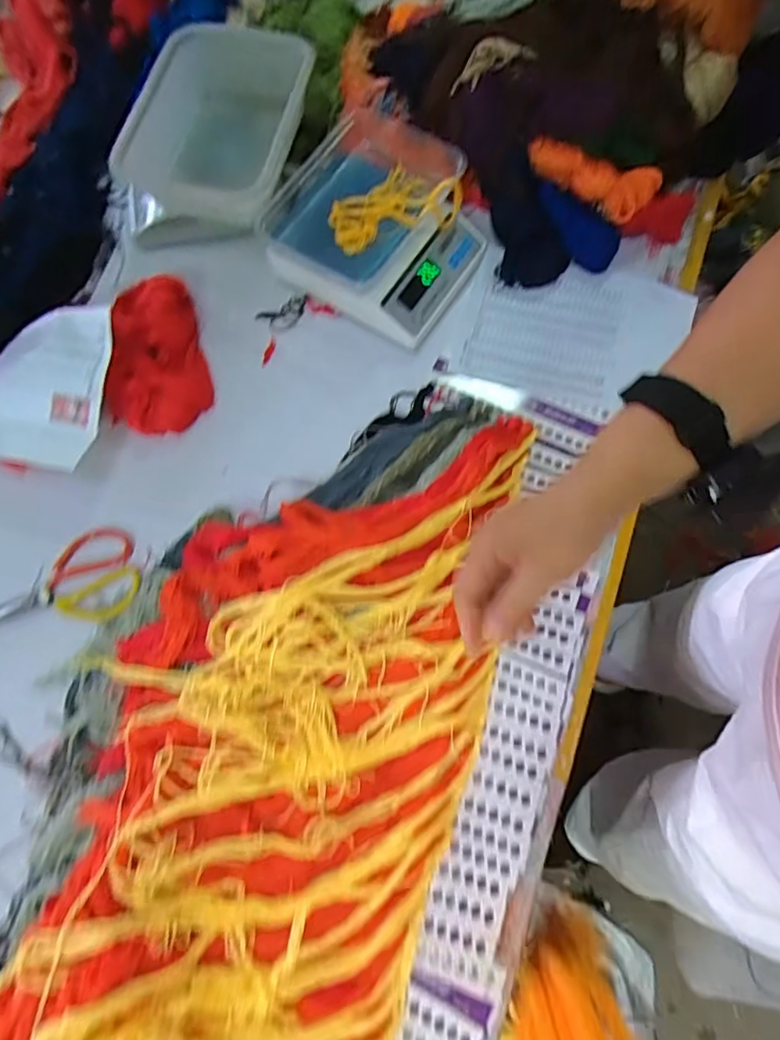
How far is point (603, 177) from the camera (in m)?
0.695
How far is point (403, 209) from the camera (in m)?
0.680
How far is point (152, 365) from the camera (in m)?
0.708
